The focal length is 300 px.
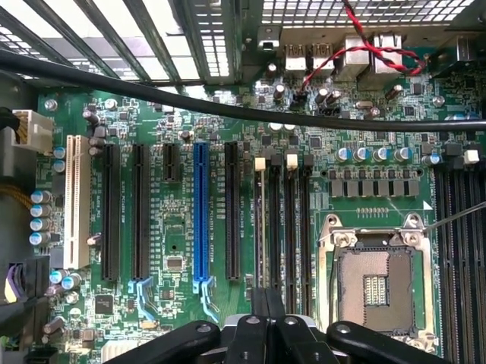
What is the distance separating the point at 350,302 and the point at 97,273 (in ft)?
0.562

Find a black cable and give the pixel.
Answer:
(227, 108)

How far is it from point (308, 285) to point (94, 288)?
0.472ft

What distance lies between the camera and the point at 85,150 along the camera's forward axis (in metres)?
0.195

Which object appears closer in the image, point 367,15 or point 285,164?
point 367,15

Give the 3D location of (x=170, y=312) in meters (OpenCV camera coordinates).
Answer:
(-0.048, 0.085, 0.199)

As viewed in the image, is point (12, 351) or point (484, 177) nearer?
point (12, 351)

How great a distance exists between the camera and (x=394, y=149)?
205 mm

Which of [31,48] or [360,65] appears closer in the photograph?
[31,48]

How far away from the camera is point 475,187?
7.89 inches

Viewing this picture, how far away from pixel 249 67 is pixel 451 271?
194mm

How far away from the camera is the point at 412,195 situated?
0.198 m

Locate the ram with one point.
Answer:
[260,227]

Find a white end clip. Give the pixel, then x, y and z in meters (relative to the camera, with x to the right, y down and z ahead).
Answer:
[260,163], at (0.011, -0.014, 0.186)

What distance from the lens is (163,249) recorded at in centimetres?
20.2

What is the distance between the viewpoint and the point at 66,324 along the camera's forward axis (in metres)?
0.198

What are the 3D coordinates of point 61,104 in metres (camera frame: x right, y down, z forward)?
(-0.127, -0.057, 0.207)

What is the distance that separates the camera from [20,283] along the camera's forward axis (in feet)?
0.551

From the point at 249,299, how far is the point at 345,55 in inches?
6.59

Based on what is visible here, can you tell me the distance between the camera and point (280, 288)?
0.198 meters
